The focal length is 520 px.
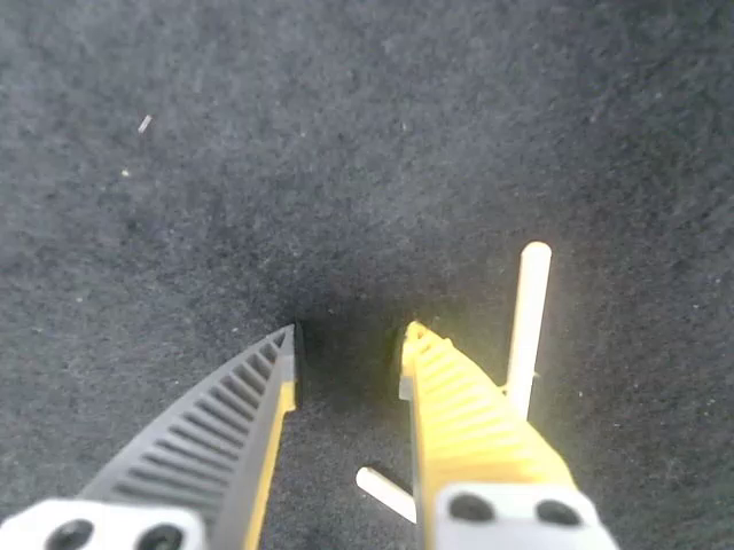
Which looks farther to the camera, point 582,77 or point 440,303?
point 440,303

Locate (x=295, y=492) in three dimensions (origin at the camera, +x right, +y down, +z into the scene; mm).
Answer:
(-15, 59, 138)

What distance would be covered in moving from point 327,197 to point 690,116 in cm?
6.4

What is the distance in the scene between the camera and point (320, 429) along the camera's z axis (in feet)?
0.414

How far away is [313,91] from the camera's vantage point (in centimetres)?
8.7

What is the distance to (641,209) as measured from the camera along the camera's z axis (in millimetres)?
98

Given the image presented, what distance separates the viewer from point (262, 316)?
0.360 feet

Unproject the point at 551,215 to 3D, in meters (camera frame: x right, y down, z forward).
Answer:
(0.037, -0.010, 0.098)

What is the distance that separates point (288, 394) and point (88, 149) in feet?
0.186

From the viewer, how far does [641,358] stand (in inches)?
4.56

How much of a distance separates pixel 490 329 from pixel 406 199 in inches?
1.40

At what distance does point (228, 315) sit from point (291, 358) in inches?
0.73

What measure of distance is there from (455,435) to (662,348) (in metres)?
0.058

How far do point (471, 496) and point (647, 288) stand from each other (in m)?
0.060

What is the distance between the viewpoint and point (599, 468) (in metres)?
0.133

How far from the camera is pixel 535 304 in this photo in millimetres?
107

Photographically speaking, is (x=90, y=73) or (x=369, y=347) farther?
(x=369, y=347)

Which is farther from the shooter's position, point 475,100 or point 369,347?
point 369,347

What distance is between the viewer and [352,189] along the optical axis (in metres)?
0.095

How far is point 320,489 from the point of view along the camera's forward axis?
0.137 meters

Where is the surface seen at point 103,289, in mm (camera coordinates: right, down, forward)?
(-51, 4, 106)
